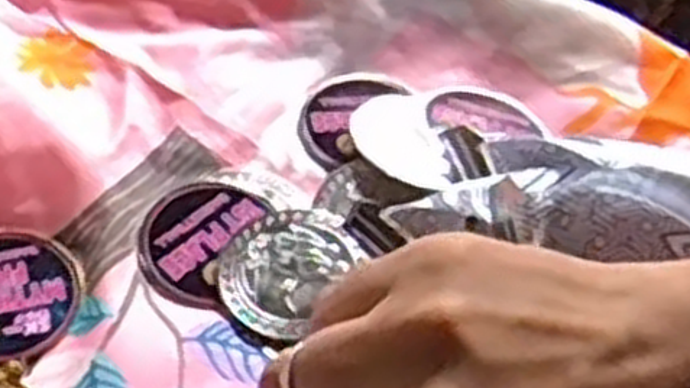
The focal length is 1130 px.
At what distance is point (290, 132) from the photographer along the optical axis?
1.383 feet

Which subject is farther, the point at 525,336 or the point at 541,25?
the point at 541,25

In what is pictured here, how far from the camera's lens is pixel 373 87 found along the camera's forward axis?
445mm

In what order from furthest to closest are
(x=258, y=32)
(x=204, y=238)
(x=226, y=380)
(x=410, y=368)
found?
(x=258, y=32)
(x=204, y=238)
(x=226, y=380)
(x=410, y=368)

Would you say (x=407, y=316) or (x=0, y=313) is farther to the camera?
(x=0, y=313)

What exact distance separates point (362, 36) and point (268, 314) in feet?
0.451

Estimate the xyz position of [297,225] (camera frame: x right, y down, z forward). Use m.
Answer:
(-0.016, 0.011, 0.385)

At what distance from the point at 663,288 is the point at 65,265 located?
0.632ft

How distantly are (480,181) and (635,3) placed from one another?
111.4 cm

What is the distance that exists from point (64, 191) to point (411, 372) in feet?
0.604

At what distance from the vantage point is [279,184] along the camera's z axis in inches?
16.00

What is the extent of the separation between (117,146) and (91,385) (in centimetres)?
9.5

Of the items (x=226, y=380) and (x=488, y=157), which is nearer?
(x=226, y=380)

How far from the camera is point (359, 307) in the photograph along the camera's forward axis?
25.6 cm

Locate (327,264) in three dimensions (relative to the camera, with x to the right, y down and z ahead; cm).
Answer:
(-0.6, 2.3, 37.6)

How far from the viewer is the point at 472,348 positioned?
9.38 inches

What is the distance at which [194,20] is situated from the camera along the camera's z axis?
0.441 metres

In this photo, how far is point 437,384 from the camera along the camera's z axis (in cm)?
23.3

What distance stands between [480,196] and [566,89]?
9.2 cm

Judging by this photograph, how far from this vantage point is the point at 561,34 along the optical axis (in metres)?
0.458

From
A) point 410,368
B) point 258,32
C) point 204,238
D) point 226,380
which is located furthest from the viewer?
point 258,32

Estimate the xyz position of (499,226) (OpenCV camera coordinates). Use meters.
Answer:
(0.050, 0.011, 0.378)

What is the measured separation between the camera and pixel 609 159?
390mm
